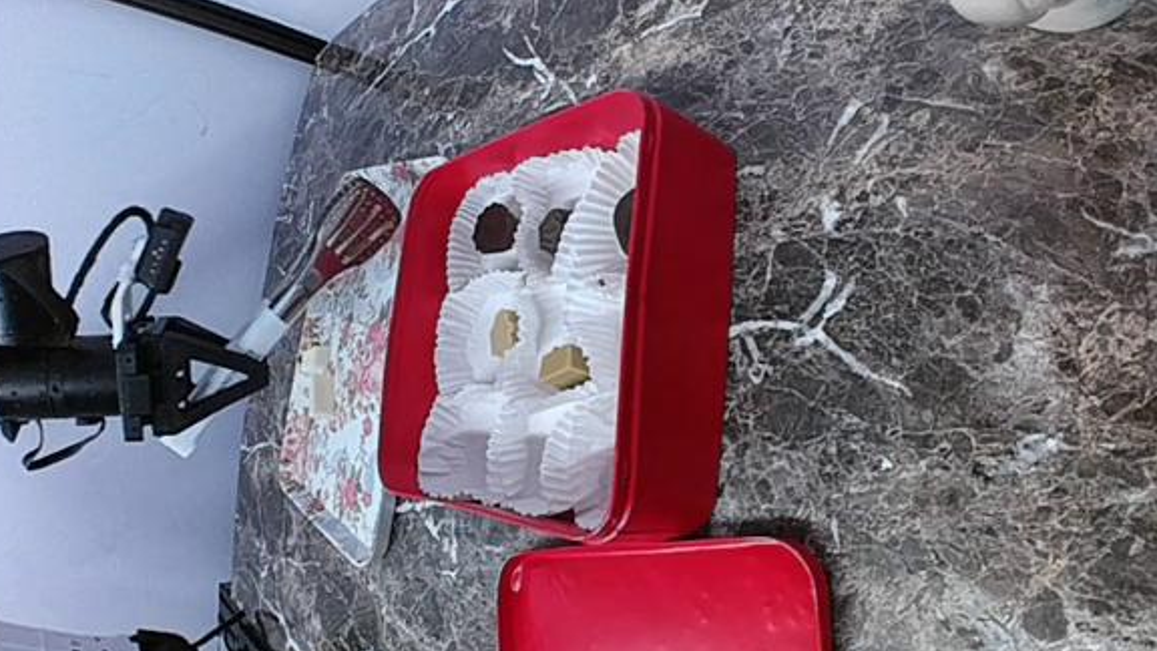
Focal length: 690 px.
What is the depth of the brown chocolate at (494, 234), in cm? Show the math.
Physical size ≈ 2.8 cm
Edges: (491, 253), (501, 206)
Size in pixels = √((501 − 491)² + (253 − 206)²) = 48 px
Depth = focal length × physical size / size in pixels = 690 × 2.8 / 48 = 40.2 cm
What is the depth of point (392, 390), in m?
0.376
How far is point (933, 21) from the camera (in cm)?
22.7
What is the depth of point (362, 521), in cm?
49.1
